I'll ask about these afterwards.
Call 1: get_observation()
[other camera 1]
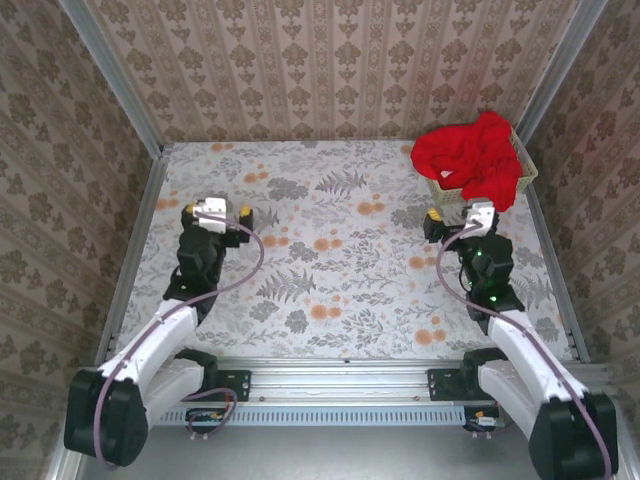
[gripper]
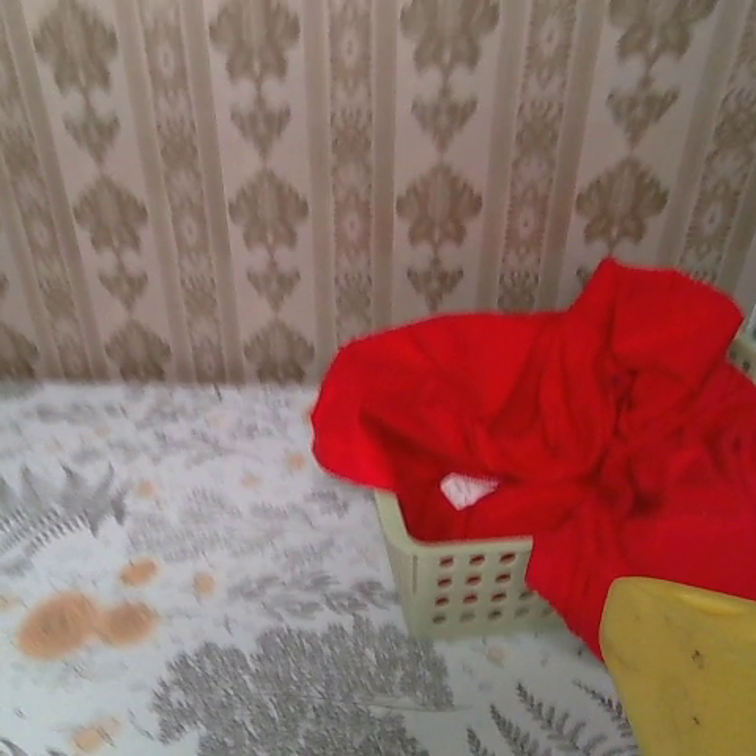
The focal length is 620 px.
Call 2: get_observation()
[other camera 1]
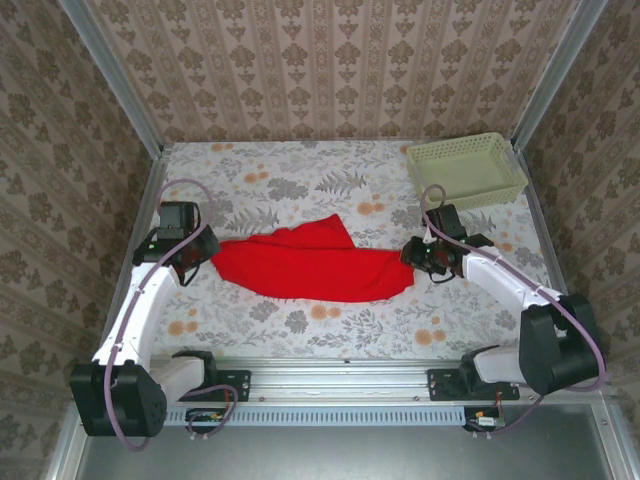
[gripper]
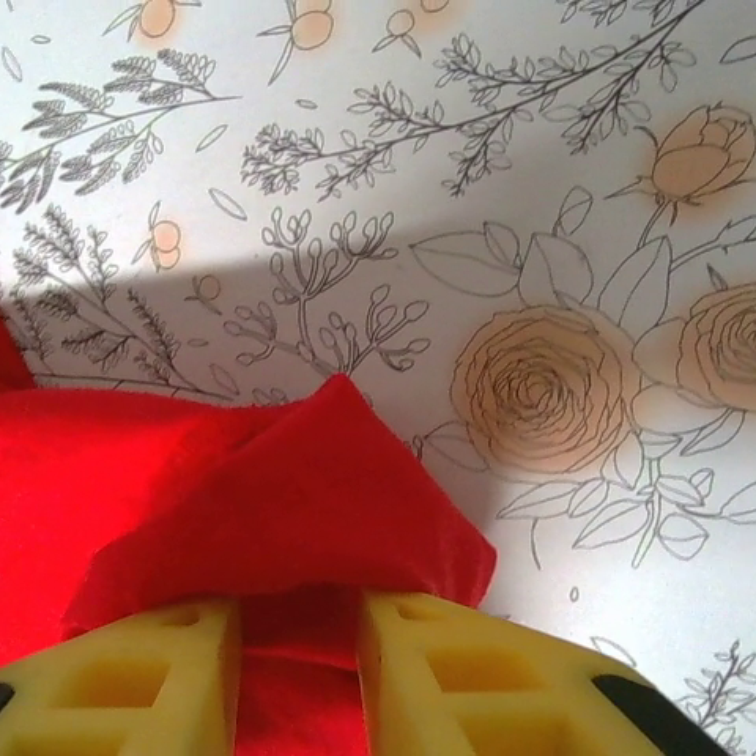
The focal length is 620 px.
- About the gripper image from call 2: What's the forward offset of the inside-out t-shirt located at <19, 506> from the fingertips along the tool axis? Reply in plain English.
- 0.052 metres more.
